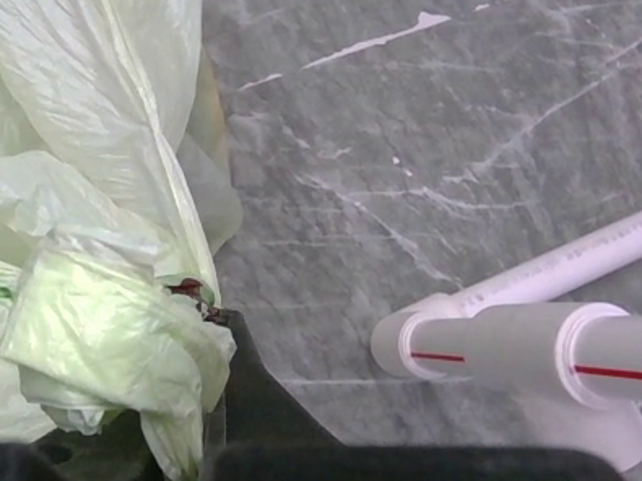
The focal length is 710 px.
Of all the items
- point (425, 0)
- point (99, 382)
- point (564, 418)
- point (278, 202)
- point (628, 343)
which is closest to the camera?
point (99, 382)

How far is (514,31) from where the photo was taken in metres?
0.452

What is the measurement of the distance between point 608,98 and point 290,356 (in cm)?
26.4

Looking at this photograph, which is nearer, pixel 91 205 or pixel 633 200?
pixel 91 205

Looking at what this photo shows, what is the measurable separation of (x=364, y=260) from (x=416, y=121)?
90 mm

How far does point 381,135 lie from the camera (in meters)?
0.414

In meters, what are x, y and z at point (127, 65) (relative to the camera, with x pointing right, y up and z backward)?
(-0.040, 0.036, -0.141)

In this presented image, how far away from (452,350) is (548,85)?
0.743 feet

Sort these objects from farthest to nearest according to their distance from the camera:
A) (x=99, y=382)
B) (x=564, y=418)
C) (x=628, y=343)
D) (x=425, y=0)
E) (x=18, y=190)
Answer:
(x=425, y=0) > (x=564, y=418) > (x=628, y=343) > (x=18, y=190) > (x=99, y=382)

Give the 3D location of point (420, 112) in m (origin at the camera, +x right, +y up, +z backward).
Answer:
(0.057, 0.075, -0.424)

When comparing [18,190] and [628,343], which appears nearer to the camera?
[18,190]

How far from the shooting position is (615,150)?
1.519 feet

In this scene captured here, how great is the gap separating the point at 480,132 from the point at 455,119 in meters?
0.017

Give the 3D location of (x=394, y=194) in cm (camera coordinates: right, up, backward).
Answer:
(4.0, 2.7, -41.2)

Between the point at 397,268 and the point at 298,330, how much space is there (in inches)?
2.67

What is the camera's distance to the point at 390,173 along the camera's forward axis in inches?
16.26

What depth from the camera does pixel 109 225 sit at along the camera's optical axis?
13.4 cm

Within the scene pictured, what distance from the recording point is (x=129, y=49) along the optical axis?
5.56 inches

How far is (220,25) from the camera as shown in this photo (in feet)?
1.288

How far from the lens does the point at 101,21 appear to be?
0.463ft

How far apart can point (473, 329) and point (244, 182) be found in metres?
0.159

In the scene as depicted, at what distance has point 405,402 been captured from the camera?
0.397 meters

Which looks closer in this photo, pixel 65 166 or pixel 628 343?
pixel 65 166
